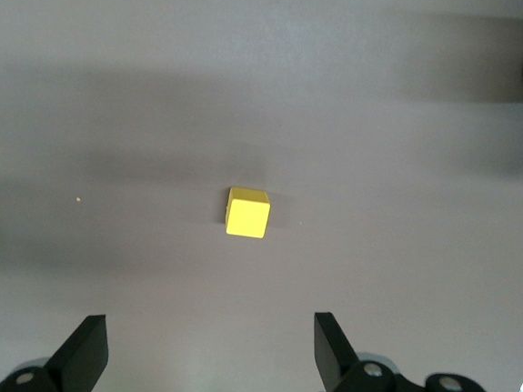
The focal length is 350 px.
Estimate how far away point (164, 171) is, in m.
0.475
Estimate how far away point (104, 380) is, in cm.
60.2
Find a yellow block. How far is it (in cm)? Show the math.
Position in the image: (248, 206)
Endpoints: (244, 236), (251, 189)
Size in the image = sqrt((251 - 244)^2 + (236 - 189)^2) = 48 px
True size ≈ 6.3 cm
Depth = focal length * true size / size in the image = 350 * 6.3 / 48 = 45.9 cm
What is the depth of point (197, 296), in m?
0.547
